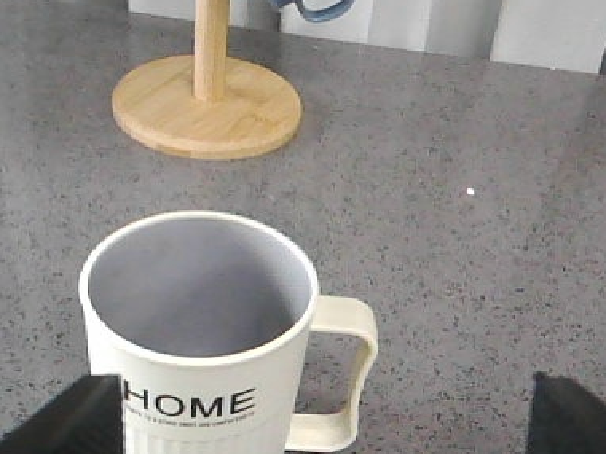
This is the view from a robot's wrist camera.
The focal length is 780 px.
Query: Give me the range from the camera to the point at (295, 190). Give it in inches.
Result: I'd estimate 19.7 in.
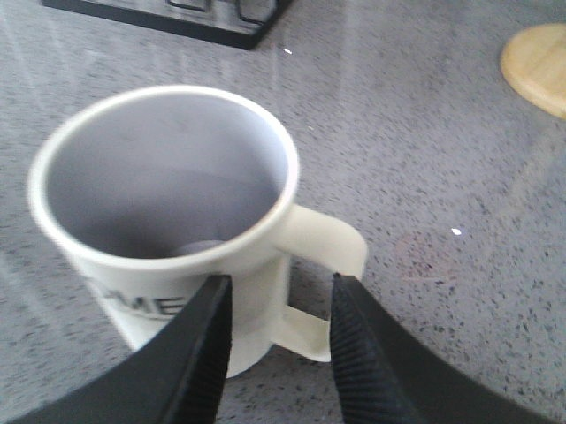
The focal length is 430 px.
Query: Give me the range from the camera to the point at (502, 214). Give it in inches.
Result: I'd estimate 10.0 in.
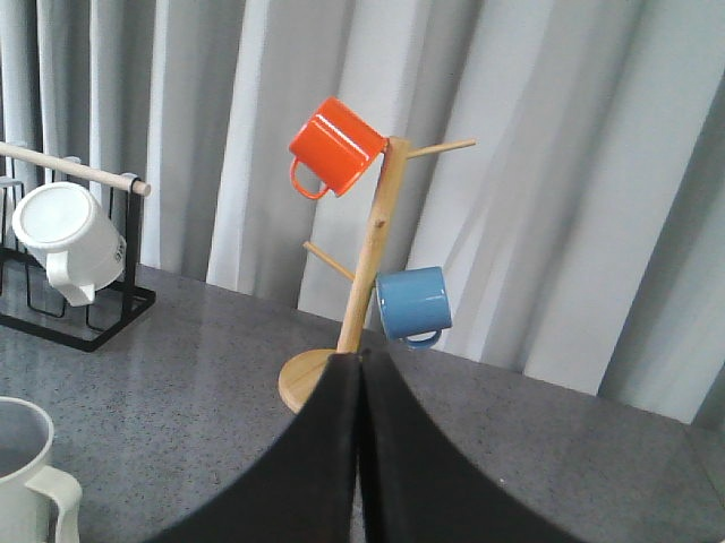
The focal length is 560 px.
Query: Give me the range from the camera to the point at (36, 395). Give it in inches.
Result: I'd estimate 20.7 in.
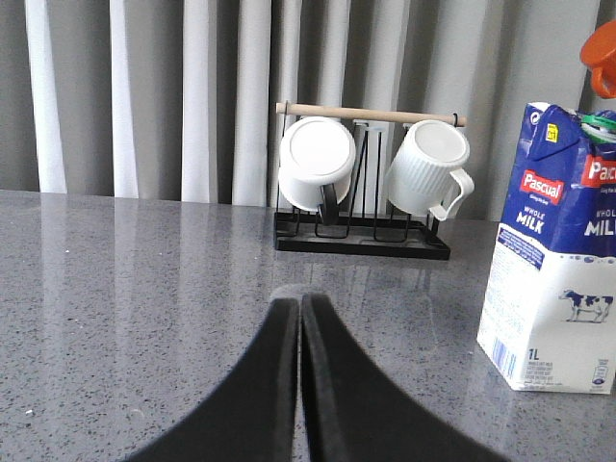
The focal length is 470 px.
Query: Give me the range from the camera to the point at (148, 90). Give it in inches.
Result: I'd estimate 28.7 in.
